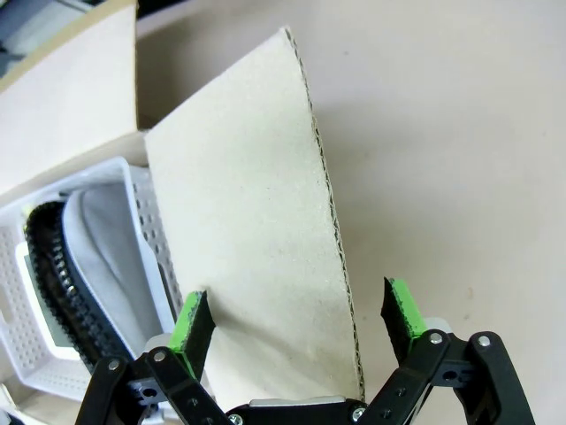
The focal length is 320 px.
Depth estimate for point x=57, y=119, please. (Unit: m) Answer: Maybe 0.193 m.
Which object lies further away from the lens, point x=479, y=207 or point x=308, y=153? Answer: Point x=479, y=207.
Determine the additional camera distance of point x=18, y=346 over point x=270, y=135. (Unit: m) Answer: 0.202 m behind.
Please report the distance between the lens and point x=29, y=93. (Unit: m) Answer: Point x=29, y=93 sits about 0.203 m away.
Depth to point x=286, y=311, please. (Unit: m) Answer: About 0.122 m from the camera.
